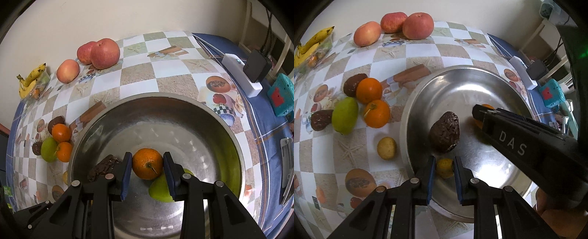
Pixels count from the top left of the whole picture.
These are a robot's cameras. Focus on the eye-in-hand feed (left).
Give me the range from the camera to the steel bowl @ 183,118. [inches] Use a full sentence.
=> Looking through the camera, the steel bowl @ 183,118 is about 6.0 inches away.
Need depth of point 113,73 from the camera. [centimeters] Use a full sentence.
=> Point 113,73 has a depth from the camera of 22.5 centimeters.
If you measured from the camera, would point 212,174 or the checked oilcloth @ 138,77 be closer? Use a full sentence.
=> In the depth comparison of point 212,174 and the checked oilcloth @ 138,77, the closer one is point 212,174.
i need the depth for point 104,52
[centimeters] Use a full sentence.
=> Point 104,52 appears at a camera distance of 19.8 centimeters.
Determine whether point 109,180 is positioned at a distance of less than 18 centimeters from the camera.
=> Yes
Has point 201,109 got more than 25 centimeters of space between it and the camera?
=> No
